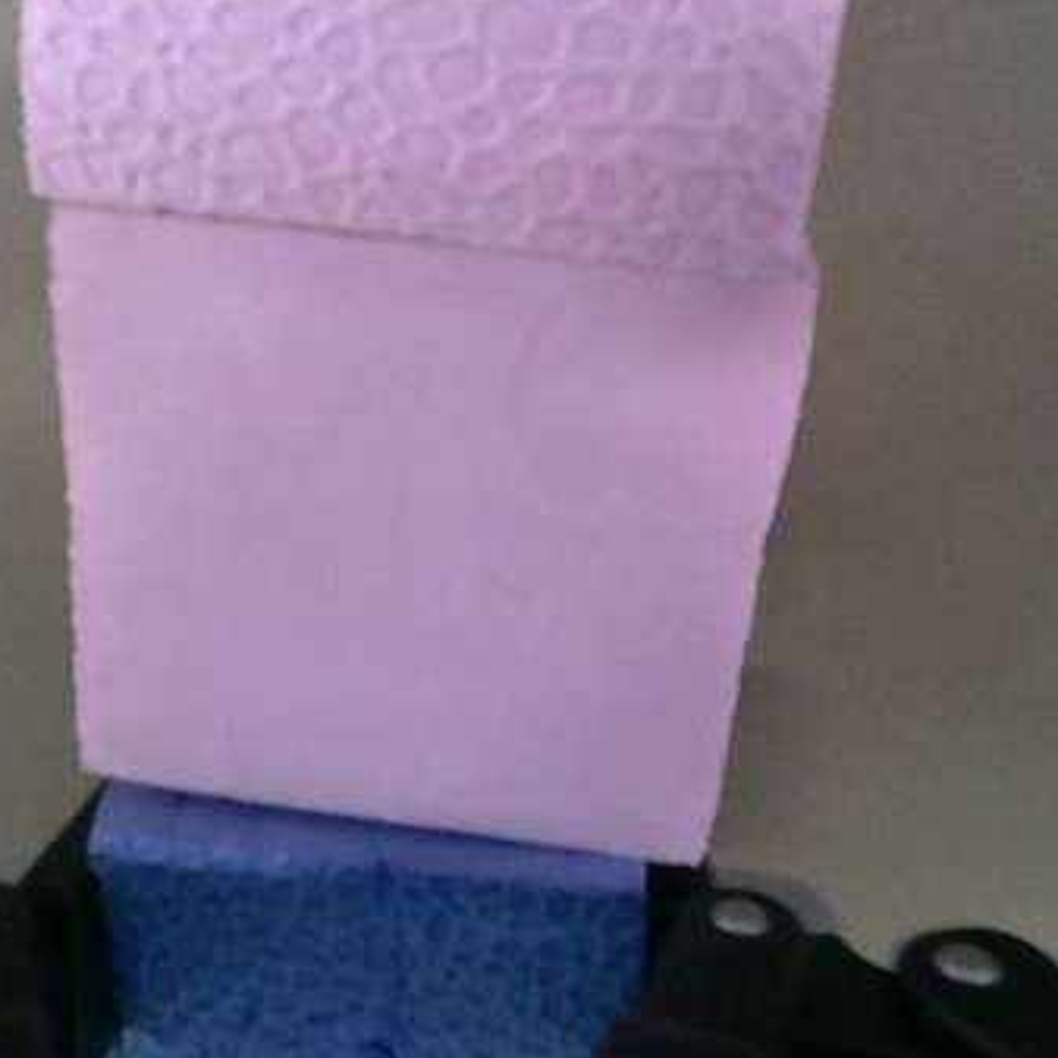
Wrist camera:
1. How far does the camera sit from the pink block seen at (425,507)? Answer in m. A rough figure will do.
0.11 metres
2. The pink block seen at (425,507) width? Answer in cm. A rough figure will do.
6 centimetres
